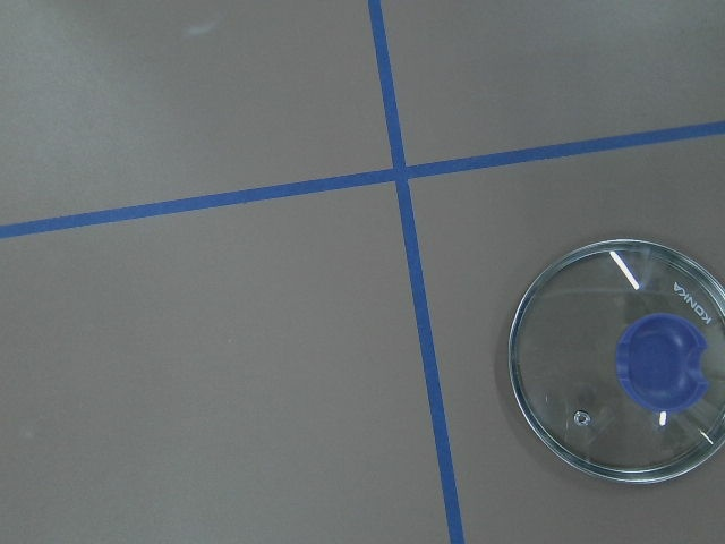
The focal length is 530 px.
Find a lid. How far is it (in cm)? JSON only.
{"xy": [593, 334], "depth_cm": 39.6}
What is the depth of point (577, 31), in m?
0.42
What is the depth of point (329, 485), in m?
0.39
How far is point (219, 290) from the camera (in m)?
0.41
